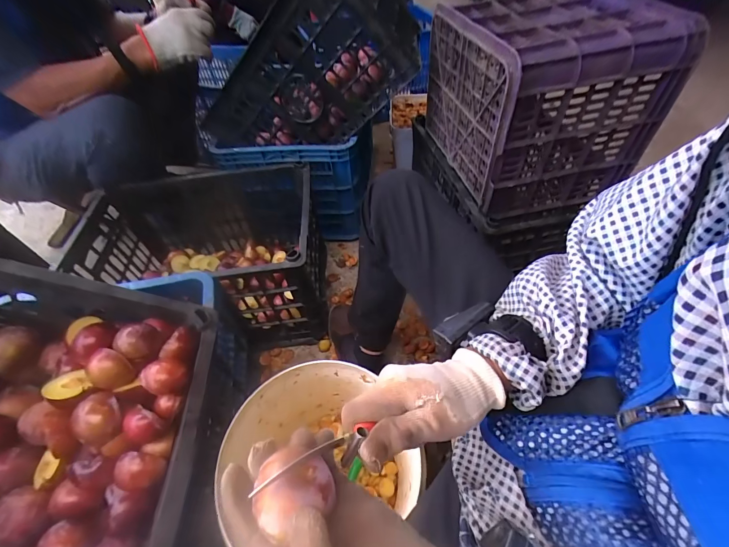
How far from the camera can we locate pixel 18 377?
0.428 m

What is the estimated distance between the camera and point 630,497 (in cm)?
23.2

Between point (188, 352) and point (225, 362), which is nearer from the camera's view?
point (188, 352)

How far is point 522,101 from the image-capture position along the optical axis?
517 millimetres

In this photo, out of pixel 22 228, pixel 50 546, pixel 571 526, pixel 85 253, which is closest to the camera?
pixel 571 526

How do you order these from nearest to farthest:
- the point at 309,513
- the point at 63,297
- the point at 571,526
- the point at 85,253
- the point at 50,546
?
the point at 309,513 → the point at 571,526 → the point at 50,546 → the point at 63,297 → the point at 85,253

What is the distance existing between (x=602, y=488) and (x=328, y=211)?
83.0 cm

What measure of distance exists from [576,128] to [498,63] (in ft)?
0.620

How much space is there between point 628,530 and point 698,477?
0.112 metres

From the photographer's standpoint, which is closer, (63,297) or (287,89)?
(63,297)

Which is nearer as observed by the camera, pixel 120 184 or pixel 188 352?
pixel 188 352

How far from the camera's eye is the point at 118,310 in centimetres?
41.7

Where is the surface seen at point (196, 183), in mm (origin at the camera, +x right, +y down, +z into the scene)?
(-403, -216, 802)

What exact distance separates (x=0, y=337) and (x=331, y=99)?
2.263 ft

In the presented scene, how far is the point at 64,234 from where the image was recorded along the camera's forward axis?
3.358ft

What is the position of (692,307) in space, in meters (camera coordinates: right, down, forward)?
(0.137, 0.014, 0.140)

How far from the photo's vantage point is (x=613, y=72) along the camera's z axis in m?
0.517

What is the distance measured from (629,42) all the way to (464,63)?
25.1 cm

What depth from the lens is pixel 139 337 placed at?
0.395 metres

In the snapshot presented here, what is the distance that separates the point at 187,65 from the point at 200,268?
0.455 m

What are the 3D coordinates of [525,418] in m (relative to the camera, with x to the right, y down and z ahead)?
(0.147, 0.132, 0.304)

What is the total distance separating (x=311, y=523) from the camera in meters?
0.197

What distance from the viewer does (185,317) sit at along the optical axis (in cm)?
43.8
